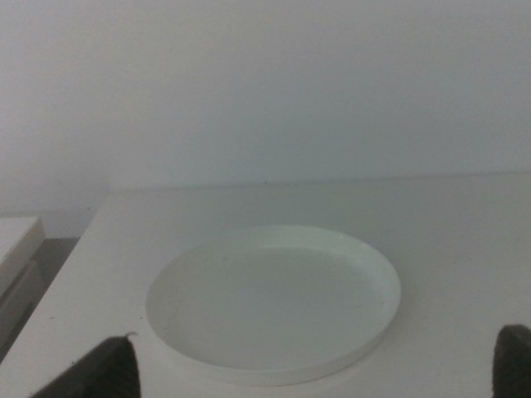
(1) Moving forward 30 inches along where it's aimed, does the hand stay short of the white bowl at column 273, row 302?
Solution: nope
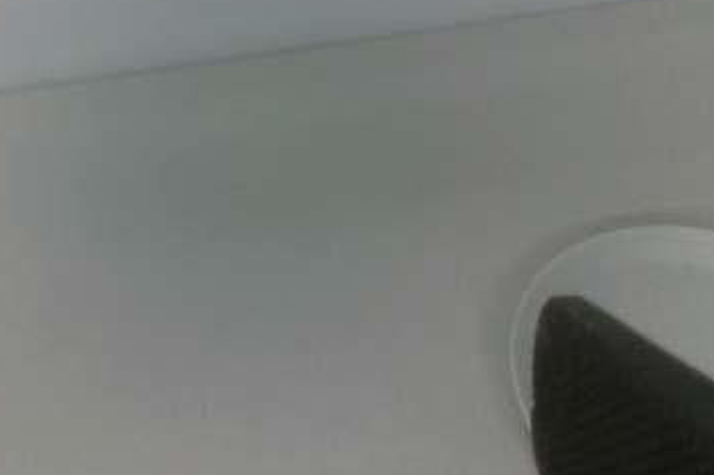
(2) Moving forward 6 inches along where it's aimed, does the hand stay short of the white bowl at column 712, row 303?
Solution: yep
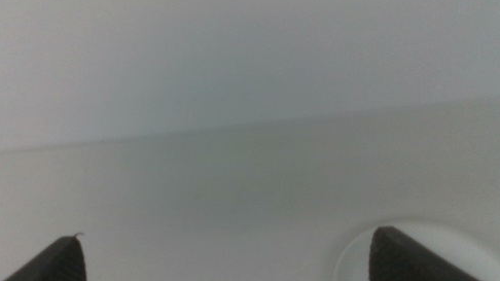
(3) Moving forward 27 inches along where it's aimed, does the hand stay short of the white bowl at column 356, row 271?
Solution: nope
